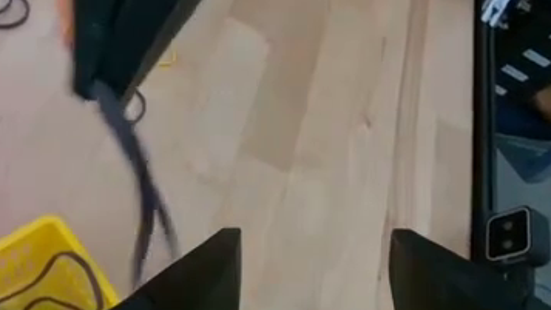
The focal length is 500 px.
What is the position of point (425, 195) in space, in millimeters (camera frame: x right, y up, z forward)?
(138, -37, 465)

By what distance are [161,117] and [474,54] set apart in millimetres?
407

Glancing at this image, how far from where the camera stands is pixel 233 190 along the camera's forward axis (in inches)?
15.00

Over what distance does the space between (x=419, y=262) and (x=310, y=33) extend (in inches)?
16.99

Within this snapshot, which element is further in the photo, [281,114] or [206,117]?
[281,114]

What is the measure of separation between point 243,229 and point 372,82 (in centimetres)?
22.0

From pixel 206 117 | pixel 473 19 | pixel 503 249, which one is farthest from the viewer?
pixel 473 19

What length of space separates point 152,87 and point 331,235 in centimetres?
18.4

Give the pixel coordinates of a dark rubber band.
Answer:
(144, 188)

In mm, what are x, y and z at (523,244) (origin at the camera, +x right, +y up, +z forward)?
(206, -75, 416)

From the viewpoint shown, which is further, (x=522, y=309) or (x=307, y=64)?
(x=307, y=64)

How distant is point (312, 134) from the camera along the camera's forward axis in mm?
439

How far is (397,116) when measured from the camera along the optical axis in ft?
1.63

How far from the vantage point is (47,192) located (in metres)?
0.32

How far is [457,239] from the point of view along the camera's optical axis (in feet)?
1.50

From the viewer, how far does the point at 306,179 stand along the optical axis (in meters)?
0.41

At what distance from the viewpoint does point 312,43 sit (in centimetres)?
49.2

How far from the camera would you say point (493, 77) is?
1.936 feet
